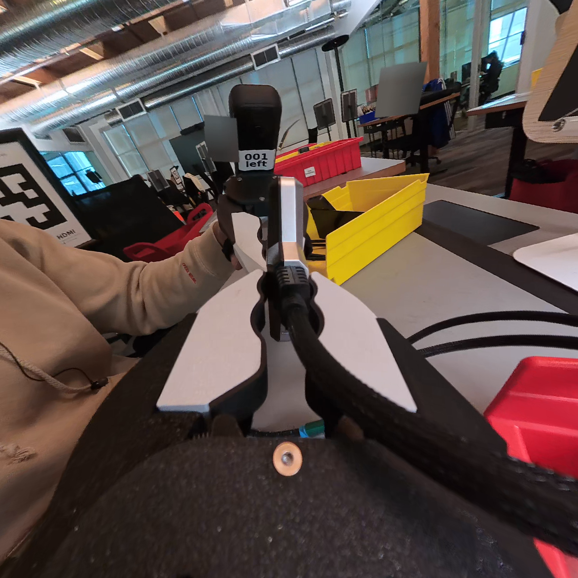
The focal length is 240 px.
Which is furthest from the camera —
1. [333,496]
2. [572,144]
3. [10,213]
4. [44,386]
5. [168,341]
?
[572,144]

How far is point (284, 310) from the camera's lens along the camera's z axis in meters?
0.098

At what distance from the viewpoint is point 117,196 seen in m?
1.114

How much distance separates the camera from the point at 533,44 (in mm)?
3262

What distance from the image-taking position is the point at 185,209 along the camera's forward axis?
413.2cm

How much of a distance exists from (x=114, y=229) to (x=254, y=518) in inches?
51.10

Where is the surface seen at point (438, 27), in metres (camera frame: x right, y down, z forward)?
(1.982, -3.467, 3.215)

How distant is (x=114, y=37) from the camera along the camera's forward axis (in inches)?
150.88

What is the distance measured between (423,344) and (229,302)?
0.259 m

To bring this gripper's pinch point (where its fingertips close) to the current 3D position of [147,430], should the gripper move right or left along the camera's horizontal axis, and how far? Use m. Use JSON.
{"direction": "left", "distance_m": 0.033}

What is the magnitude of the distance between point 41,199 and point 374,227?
32.78 inches

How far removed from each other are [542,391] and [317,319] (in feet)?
0.459

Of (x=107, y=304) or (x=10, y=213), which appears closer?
(x=107, y=304)

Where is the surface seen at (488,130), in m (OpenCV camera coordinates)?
(3.518, -2.786, 4.271)

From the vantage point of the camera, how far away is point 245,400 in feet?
0.227

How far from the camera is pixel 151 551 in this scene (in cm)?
3.8

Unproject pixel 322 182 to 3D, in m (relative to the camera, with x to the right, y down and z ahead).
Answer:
(0.132, -0.416, 0.948)

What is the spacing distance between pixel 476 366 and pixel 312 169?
2.926 feet

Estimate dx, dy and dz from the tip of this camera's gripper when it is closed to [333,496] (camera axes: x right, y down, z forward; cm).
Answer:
(0.9, 4.6, -10.0)

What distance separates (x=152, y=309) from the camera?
435mm

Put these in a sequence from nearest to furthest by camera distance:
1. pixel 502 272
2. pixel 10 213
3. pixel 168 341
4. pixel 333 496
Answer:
pixel 333 496, pixel 168 341, pixel 502 272, pixel 10 213

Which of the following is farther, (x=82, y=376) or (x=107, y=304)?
(x=107, y=304)

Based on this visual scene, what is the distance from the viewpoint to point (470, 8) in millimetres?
4248

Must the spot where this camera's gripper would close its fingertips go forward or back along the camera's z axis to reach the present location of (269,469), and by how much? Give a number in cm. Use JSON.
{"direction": "back", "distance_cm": 9.6}

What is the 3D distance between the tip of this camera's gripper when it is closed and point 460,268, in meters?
0.345

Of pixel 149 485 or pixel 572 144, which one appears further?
pixel 572 144

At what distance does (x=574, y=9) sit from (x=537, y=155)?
3.521 metres
